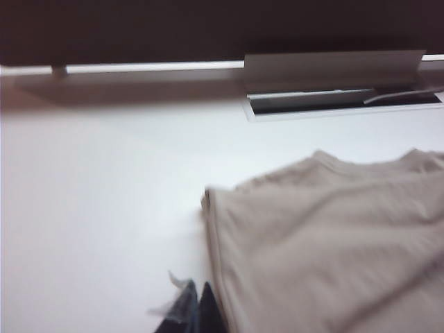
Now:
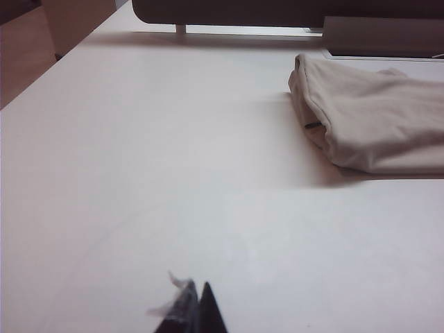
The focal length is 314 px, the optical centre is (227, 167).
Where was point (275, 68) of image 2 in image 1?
[185, 151]
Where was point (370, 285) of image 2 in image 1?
out of view
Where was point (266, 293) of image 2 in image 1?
out of view
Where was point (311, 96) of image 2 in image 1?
[223, 275]
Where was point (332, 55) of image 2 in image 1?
[254, 112]
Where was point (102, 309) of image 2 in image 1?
out of view
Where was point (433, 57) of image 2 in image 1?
[365, 103]
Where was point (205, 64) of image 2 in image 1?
[94, 151]
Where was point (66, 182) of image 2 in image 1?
out of view
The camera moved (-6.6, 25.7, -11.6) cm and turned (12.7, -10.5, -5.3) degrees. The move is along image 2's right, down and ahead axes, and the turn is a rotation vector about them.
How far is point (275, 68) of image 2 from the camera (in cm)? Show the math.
Match in image 1: (185, 151)
Lens distortion: small
Corrected for the turn = (185, 151) rotated by (-12.7, 10.5, 5.3) degrees = (241, 220)
Parallax in y = 220 - 68 = 152 px
Pixels from centre = 220 - 167 = 53 px
Depth = (focal length * move down - pixels from centre * move ahead) / parallax = (314 * 25.7 - 53 * (-11.6)) / 152 = (8069.8 - (-614.8)) / 152 = 8684.6 / 152 = 57.1 cm
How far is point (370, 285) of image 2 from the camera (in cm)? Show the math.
Match in image 1: out of view, so can't triangulate
Depth ≈ 23.1 cm
